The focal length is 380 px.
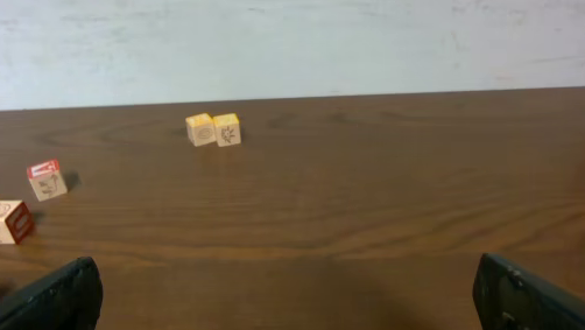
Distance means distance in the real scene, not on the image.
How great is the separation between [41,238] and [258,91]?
367 millimetres

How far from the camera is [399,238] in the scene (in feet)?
1.124

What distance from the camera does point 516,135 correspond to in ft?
1.625

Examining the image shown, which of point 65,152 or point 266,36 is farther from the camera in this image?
point 266,36

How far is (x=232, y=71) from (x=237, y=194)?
26.0 cm

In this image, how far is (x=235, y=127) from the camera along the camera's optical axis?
482mm

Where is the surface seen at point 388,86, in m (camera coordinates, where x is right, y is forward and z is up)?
(0.155, 0.613, 0.127)

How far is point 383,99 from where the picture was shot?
603mm

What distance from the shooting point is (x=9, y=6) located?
52.5 centimetres

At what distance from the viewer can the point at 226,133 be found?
1.581ft

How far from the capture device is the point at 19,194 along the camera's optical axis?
1.356 ft

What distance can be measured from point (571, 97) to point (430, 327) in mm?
518

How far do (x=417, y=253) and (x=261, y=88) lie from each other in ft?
1.236

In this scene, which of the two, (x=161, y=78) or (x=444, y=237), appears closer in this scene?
(x=444, y=237)

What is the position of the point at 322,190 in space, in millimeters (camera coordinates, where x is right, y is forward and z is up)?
(31, 406, -27)

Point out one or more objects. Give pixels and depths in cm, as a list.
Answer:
- red-faced cube (44, 178): 39.3 cm

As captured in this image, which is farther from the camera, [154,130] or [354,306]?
[154,130]

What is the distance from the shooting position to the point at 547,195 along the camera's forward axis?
391mm
